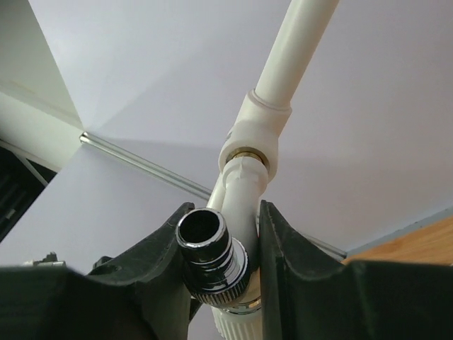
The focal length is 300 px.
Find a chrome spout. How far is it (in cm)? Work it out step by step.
Pixel: (213, 255)
Endpoints: (205, 208), (223, 306)
Size in the image = √((223 - 205)² + (306 - 208)²) = 100 px
True size ≈ 3.6 cm
Depth = focal length × true size / size in the image = 300 × 3.6 / 100 = 10.8 cm
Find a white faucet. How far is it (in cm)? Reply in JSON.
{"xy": [242, 191], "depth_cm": 15.0}
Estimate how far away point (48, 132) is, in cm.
145.2
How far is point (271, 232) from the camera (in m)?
0.098
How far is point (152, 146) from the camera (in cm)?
89.3
